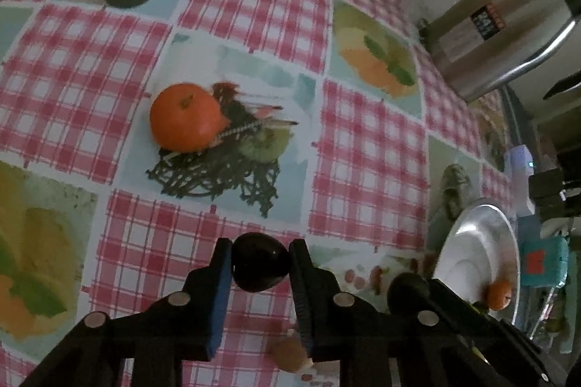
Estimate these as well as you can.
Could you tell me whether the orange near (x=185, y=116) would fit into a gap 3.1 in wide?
Yes
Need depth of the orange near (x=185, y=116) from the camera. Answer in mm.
Close to 138 mm.
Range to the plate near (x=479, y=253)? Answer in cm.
Maybe 23.7 cm.
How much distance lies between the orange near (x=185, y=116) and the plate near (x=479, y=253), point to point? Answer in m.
My estimate is 0.331 m.
